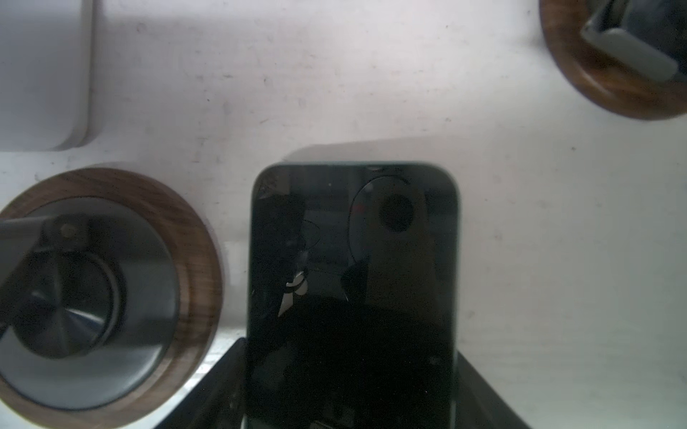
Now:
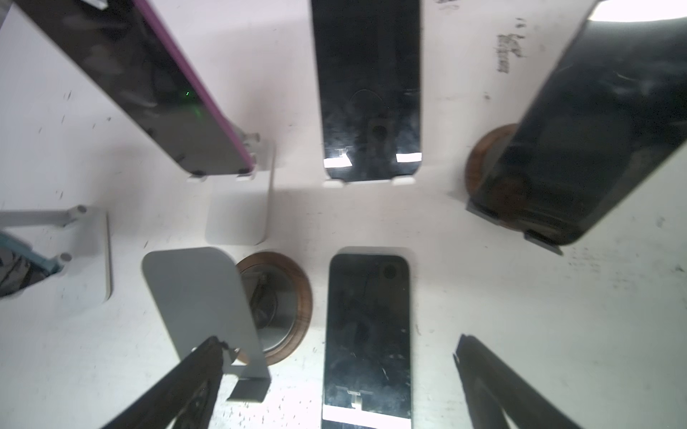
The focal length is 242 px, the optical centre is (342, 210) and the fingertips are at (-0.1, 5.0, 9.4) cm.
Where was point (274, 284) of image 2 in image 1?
[112, 247]
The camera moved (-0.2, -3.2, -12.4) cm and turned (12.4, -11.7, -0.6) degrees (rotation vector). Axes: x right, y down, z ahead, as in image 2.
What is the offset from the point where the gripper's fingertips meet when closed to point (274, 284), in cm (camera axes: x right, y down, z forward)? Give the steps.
In image 1: (112, 247)
Lens distortion: small
Corrected for the turn = (112, 247) rotated by (-12.4, 11.7, 0.6) degrees = (182, 291)
Parallax in x = 182 − 274 = -92 px
Pixels from centre = 182 − 342 = -160 px
Depth = (focal length × move right − pixels from centre × move ahead) / parallax = (242 × (-0.2) − (-160) × (-12.4)) / (-92) = (-48.4 − 1984) / (-92) = -2032.4 / (-92) = 22.1 cm
Right of the camera ≈ -6.2 cm
Down from the camera ≈ 6.4 cm
Offset = (right, down, depth) − fingertips = (-6.2, 6.4, 22.1) − (-0.1, 5.0, 9.4) = (-6.1, 1.4, 12.7) cm
Between the fingers? no
